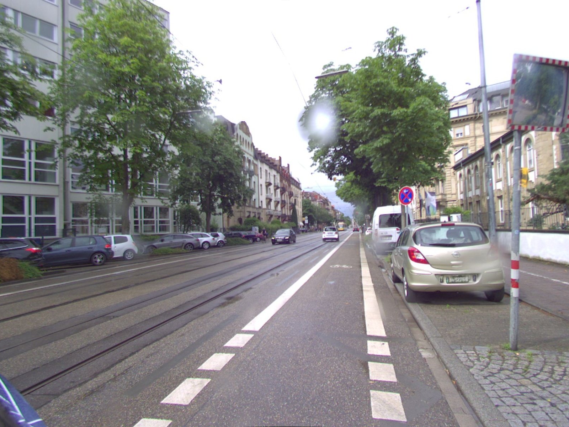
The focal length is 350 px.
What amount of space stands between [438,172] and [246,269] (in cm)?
1866

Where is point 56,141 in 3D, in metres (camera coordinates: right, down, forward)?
(-16.34, -5.00, 25.57)

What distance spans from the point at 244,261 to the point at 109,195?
21.7 metres

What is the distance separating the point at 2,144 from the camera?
2321 centimetres

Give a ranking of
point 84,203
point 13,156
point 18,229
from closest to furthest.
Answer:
point 18,229 < point 13,156 < point 84,203

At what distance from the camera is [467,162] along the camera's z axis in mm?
37922

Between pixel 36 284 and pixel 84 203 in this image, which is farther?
pixel 84 203

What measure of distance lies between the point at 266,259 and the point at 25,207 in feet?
59.7

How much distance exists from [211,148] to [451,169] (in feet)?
116

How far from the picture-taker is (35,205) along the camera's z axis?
24451 mm

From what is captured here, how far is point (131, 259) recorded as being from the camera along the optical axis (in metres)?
20.2

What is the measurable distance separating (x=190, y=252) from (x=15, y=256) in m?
11.9

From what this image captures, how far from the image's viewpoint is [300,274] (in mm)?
10762

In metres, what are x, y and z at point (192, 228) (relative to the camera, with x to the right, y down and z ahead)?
(-10.76, 1.67, 41.71)

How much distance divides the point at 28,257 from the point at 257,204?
58860mm

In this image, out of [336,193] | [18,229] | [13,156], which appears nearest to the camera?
[18,229]

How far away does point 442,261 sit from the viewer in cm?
615

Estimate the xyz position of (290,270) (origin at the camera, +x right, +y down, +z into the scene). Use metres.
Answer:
(0.21, 1.82, 11.66)

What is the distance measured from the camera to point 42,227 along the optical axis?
24.8 m

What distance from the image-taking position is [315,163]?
120 ft

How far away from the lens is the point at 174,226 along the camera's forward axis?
43960 millimetres

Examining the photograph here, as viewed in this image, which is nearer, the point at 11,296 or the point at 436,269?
the point at 436,269

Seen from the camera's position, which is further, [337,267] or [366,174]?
[366,174]
